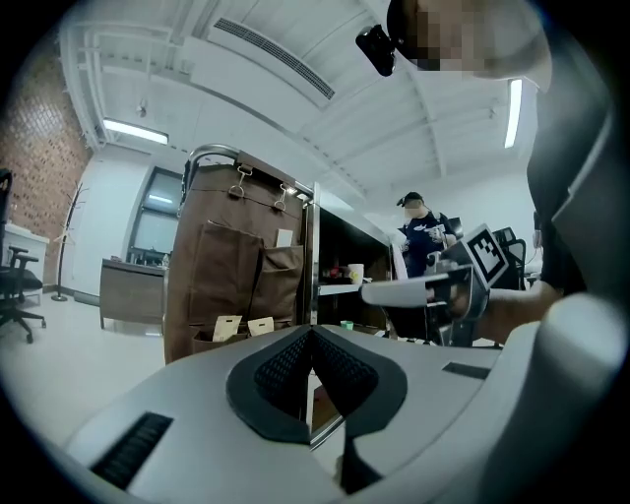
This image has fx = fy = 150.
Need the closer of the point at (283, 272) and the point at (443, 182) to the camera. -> the point at (283, 272)
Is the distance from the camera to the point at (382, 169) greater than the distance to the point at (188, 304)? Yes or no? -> yes
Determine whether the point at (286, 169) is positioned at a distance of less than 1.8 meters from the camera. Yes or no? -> no
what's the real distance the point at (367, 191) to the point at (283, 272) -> about 4.11 meters
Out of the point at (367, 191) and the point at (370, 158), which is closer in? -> the point at (370, 158)
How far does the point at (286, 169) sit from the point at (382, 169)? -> about 2.02 meters
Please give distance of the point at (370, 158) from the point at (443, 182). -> about 1.83 meters
